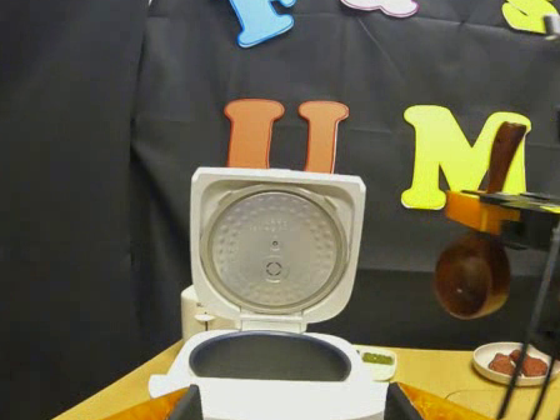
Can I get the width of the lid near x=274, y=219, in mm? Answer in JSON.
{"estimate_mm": 223}
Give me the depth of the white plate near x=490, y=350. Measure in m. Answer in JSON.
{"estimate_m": 0.736}
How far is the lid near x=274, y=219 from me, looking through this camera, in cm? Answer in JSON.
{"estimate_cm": 51.2}
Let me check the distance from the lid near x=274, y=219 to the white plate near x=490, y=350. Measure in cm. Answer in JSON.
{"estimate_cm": 57.5}
